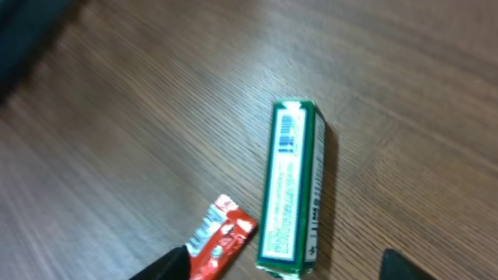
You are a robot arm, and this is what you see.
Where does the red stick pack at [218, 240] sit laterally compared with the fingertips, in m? left 0.043 m
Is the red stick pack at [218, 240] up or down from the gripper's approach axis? down
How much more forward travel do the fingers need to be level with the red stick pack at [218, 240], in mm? 77 mm
